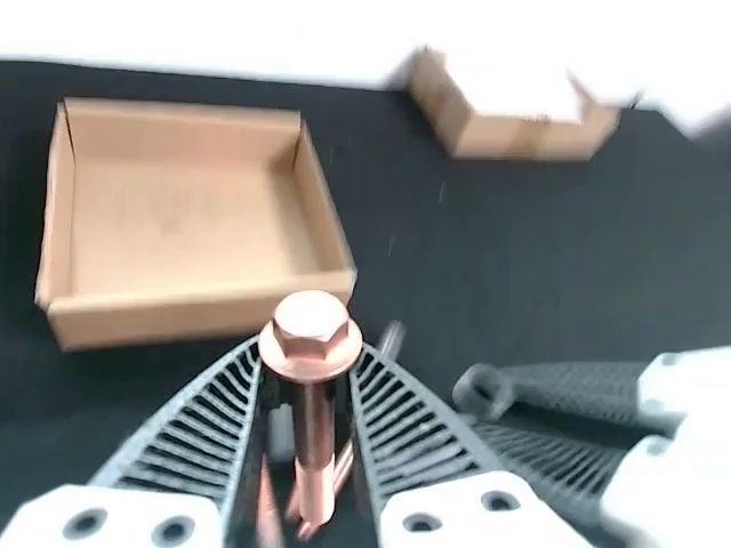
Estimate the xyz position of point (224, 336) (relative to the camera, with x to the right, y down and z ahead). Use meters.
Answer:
(-0.085, 0.038, 0.310)

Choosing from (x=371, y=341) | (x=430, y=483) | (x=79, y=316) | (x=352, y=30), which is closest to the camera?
(x=430, y=483)

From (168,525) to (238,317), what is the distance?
233 millimetres

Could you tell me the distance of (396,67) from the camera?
58.2 cm

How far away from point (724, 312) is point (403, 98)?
1.195ft

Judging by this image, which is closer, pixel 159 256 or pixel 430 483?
pixel 430 483

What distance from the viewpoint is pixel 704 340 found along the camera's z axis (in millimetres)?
401

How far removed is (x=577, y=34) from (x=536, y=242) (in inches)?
13.28

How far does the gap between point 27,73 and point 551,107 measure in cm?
50.7

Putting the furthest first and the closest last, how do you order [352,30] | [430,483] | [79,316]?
[352,30], [79,316], [430,483]

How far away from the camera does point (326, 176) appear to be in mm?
438

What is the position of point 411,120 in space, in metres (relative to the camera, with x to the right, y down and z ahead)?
(0.048, -0.157, 0.532)

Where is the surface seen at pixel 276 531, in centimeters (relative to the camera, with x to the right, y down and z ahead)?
(-4.2, 12.2, 24.5)

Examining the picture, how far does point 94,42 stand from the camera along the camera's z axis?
1.481 ft

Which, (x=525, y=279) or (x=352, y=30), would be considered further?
(x=352, y=30)

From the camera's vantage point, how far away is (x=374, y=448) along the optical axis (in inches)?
3.58

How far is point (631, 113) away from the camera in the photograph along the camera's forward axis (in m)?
0.67

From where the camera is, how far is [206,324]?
0.971 ft

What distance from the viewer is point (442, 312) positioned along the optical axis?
361mm

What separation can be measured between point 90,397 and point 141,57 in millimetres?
342

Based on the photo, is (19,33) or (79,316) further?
(19,33)

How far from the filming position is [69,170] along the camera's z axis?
1.139ft

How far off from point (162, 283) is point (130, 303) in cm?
6.8
